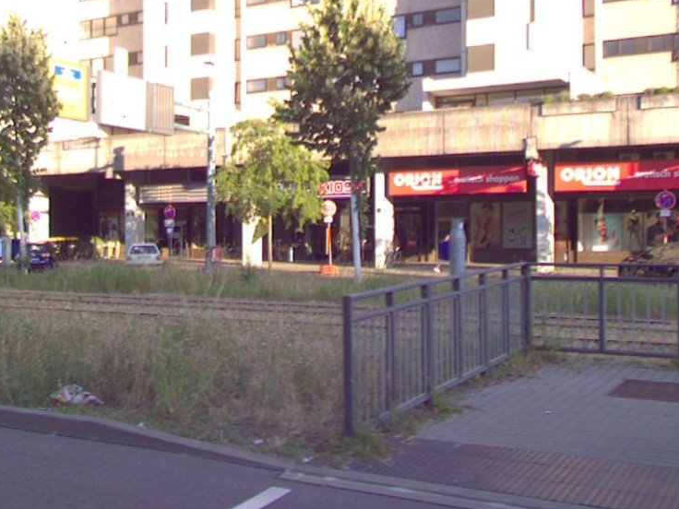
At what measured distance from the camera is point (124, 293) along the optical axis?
20.6m

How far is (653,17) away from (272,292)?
3537 centimetres

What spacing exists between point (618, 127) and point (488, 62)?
1431 cm

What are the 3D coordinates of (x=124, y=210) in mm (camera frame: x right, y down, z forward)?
(-13240, -2626, 55477)

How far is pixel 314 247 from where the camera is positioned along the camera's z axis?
5076 cm

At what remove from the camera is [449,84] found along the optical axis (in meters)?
45.2

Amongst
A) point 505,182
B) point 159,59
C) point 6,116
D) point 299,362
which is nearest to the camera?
point 299,362

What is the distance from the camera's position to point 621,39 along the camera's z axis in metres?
48.2

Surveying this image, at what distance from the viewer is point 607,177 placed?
123 feet

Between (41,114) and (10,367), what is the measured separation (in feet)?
56.5

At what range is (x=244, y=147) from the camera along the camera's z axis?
119 feet

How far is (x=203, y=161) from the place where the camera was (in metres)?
44.2

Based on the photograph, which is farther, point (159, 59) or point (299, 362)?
point (159, 59)

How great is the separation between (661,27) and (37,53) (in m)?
33.8

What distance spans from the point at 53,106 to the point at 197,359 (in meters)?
19.3

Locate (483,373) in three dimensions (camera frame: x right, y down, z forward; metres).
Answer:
(1.21, 0.99, 8.08)

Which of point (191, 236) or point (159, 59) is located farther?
point (159, 59)

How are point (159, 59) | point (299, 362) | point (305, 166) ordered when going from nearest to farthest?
point (299, 362), point (305, 166), point (159, 59)

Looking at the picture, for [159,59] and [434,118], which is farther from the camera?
[159,59]

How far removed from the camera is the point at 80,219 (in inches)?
2567

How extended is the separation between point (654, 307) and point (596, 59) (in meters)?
39.8

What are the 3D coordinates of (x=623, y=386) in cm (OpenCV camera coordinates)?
(238, 108, 816)

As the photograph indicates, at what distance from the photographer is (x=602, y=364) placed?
939 centimetres
